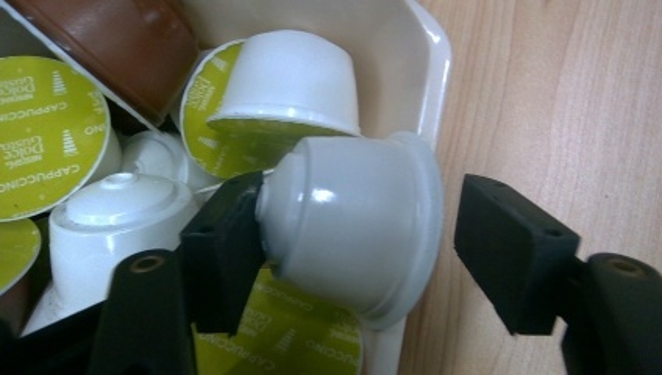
Question: Which is nearest the camera out of the point at (53,130) and the point at (491,203)?
Answer: point at (491,203)

Question: Need the farther of the point at (615,161) and the point at (60,242) from the camera.
Answer: point at (615,161)

Question: What is the direct line distance between the white capsule @ (352,227) and the point at (400,105) in cm? Just the number.
Answer: 5.4

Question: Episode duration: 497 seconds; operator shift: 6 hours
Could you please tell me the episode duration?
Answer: The episode duration is 497 seconds.

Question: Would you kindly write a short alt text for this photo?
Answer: A black two-fingered gripper reaches into a container of pods on a wood-grain surface.

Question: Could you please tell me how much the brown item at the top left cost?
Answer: Sorry, the photo can't tell me its price.

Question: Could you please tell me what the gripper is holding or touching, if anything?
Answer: The gripper's left finger appears to be touching a white capsule that sits between its two open fingers.

Question: nearer the camera? the white tray @ (425,86) or the white capsule @ (352,227)
Answer: white capsule

